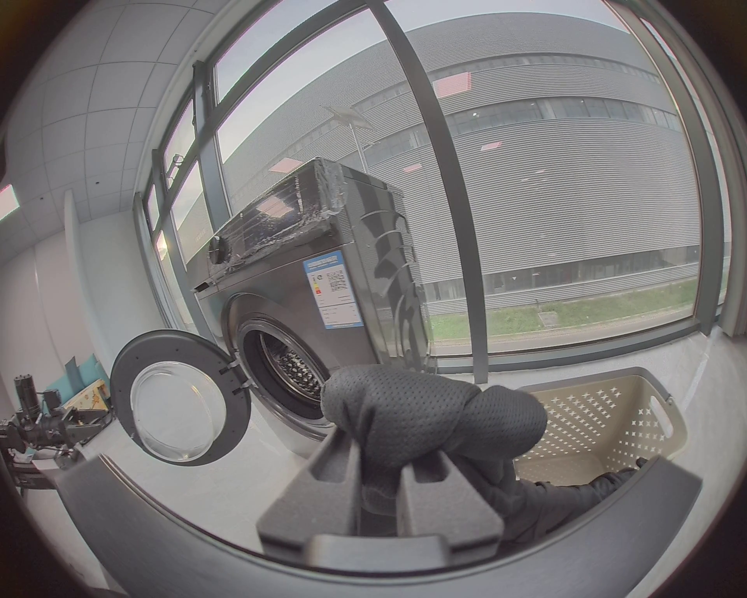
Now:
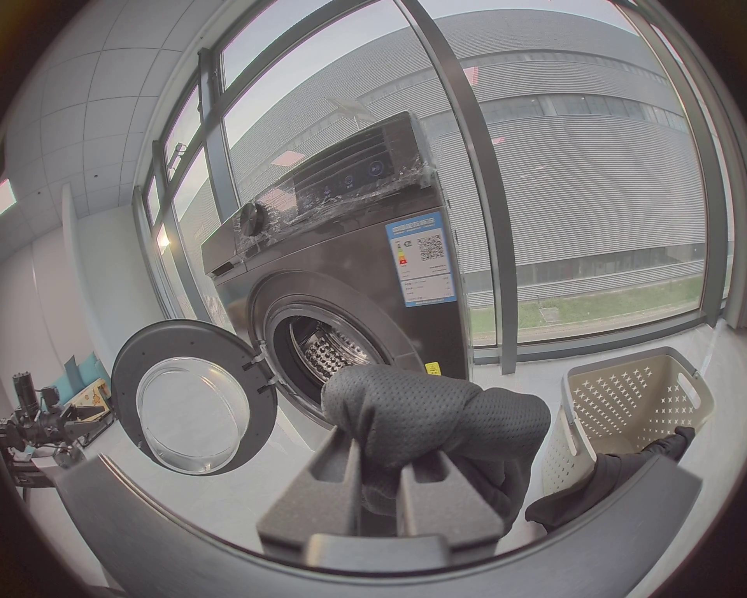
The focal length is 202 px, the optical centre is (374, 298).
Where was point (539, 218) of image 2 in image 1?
[511, 229]
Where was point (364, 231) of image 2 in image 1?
[289, 266]
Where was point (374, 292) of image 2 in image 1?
[303, 315]
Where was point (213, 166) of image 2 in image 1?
[206, 180]
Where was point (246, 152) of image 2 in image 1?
[241, 163]
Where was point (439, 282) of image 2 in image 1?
[347, 310]
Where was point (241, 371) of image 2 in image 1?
[218, 375]
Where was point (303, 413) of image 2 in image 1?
[274, 414]
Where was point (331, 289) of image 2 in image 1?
[276, 310]
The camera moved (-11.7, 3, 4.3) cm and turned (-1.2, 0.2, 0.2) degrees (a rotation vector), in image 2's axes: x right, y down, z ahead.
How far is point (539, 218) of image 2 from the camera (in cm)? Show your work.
Same point in image 1: (511, 229)
Lens distortion: too large to triangulate
Depth ~ 63.3 cm
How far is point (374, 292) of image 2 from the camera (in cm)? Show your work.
Same point in image 1: (303, 315)
Lens distortion: small
With the camera's turn undone = (303, 315) rotated by (1.2, -0.2, -0.2) degrees = (302, 311)
Shift in x = 302 - 374 = -72 px
Pixels from centre = 302 - 374 = -72 px
Depth = (focal length * move right - pixels from centre * move ahead) / shift = (202 * (-11.7) - (-72) * 4.3) / (-72) = (-2363.4 - (-309.6)) / (-72) = -2053.8 / (-72) = 28.5 cm
